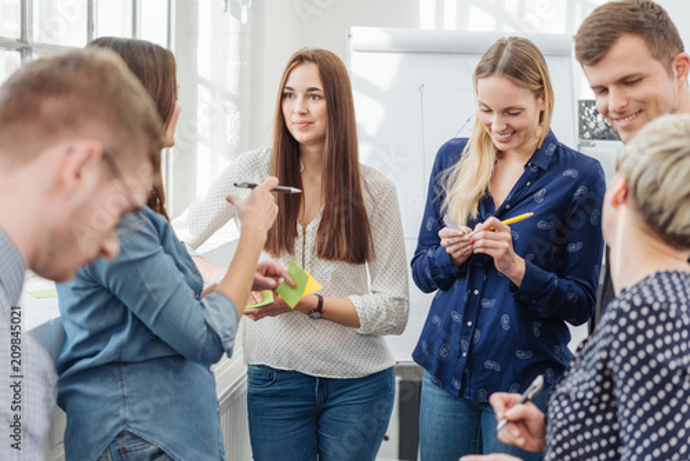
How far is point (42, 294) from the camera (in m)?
1.744
